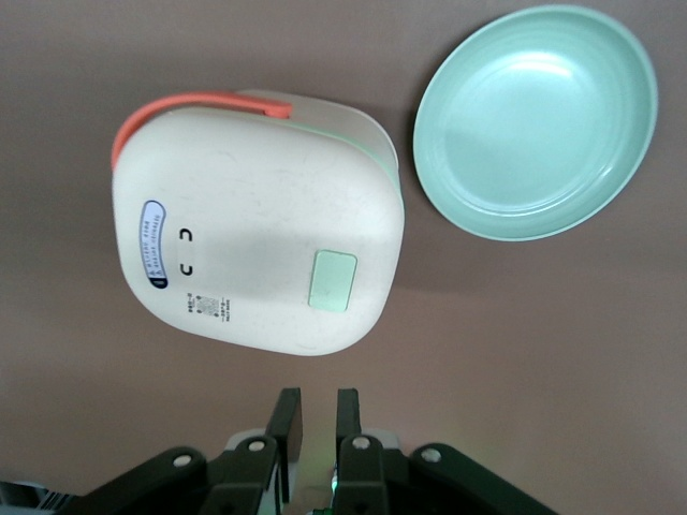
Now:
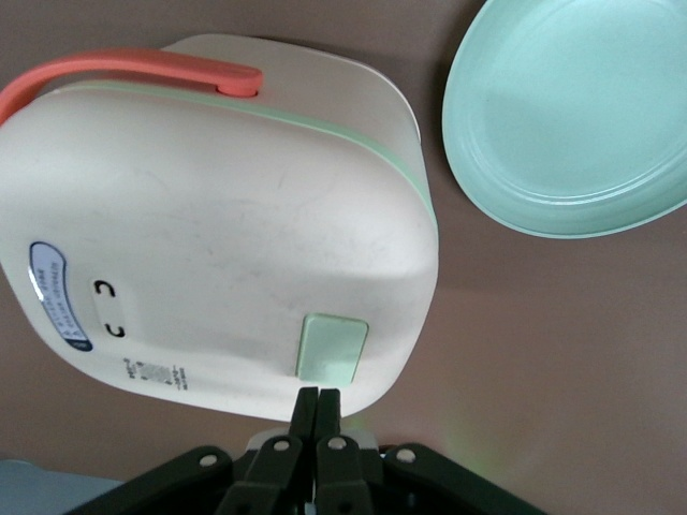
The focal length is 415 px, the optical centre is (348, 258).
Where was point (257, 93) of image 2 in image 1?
[288, 117]
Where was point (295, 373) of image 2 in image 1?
[307, 301]
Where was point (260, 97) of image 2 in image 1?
[290, 118]
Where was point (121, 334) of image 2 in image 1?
[190, 272]
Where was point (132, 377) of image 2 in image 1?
[190, 311]
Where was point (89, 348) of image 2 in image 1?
[165, 285]
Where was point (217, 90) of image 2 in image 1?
[264, 113]
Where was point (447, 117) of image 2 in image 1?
[417, 148]
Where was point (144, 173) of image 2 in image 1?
[224, 154]
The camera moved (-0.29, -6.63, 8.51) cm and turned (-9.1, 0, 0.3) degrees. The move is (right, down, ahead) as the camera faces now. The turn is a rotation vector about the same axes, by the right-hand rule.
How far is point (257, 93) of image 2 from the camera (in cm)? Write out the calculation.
In image 1: (288, 117)
Lens distortion: small
Corrected for the turn = (288, 117) rotated by (9.1, 0, -0.3) degrees = (283, 39)
Disparity in y = 39 − 93 = -54 px
Pixels from centre = 39 − 258 = -219 px
Depth = (focal length × move down − pixels from centre × move ahead) ÷ disparity = (415 × (-6.63) − (-219) × 8.51) ÷ (-54) = (-2751.45 − (-1863.69)) ÷ (-54) = -887.76 ÷ (-54) = 16.4 cm
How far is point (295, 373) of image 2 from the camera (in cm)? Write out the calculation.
In image 1: (307, 301)
Lens distortion: small
Corrected for the turn = (307, 301) rotated by (9.1, 0, -0.3) degrees = (307, 235)
Disparity in y = 235 − 373 = -138 px
Pixels from centre = 235 − 258 = -23 px
Depth = (focal length × move down − pixels from centre × move ahead) ÷ disparity = (415 × (-6.63) − (-23) × 8.51) ÷ (-138) = (-2751.45 − (-195.73)) ÷ (-138) = -2555.72 ÷ (-138) = 18.5 cm
